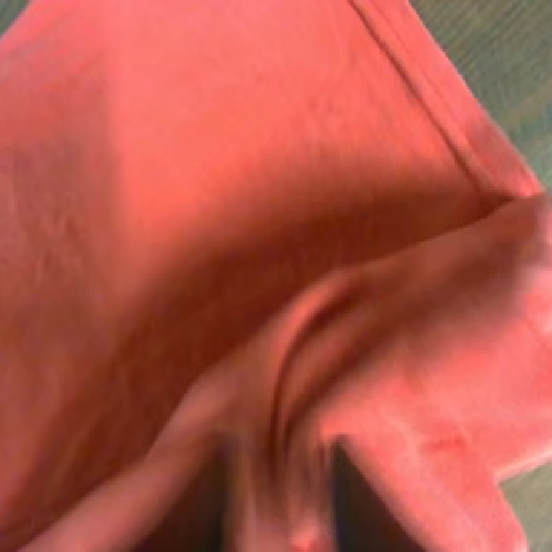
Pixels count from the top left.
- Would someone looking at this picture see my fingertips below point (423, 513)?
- No.
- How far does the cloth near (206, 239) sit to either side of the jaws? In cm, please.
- 2.8 cm to the left.
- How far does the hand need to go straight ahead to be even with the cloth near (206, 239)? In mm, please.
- About 105 mm.
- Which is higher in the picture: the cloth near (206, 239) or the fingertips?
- The cloth near (206, 239).
